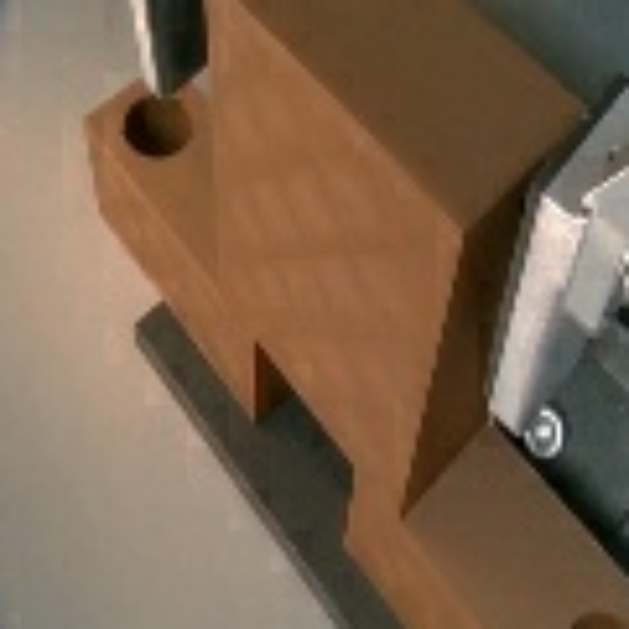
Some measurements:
Is the camera closer to pixel (350, 179) than to pixel (158, 18)? (Y/N) Y
the depth at pixel (460, 231), in cm? Round it. Just the number. 12
Pixel (174, 215) — depth, in cm? Round it. Just the number. 21
What's the distance to pixel (272, 137) from the camera position, in cm? Round it. Just the number. 15
